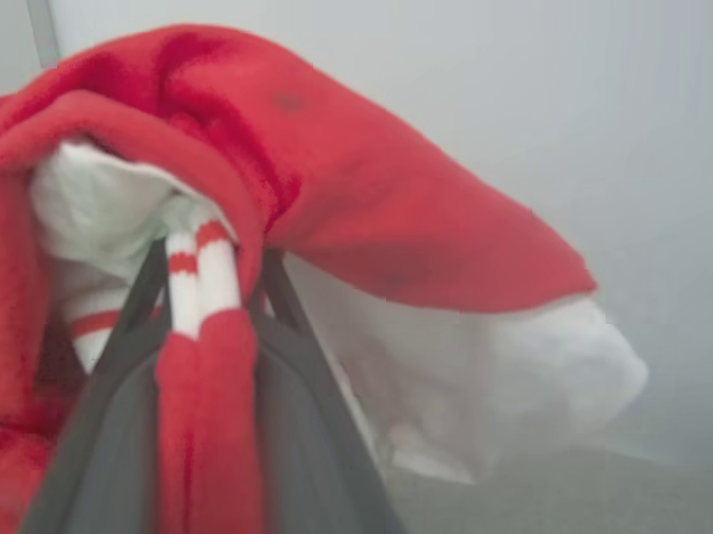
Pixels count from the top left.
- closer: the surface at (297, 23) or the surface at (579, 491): surface at (579, 491)
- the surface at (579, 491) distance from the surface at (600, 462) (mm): 35
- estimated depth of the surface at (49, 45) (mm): 518
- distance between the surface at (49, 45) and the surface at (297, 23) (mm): 270
